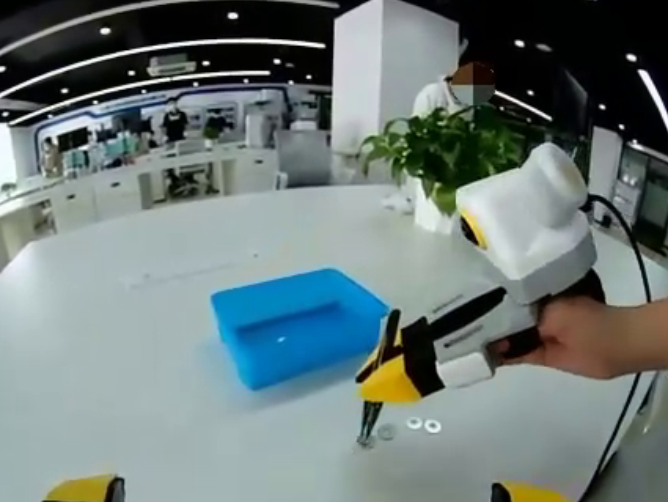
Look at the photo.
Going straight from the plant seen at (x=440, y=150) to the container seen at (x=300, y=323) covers 46.7 centimeters.
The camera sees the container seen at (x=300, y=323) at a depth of 40.5 centimeters.
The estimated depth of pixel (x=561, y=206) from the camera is 14.2 centimeters.
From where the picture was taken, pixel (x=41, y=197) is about 182.6 centimeters away.
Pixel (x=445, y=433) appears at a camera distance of 25.6 centimeters.
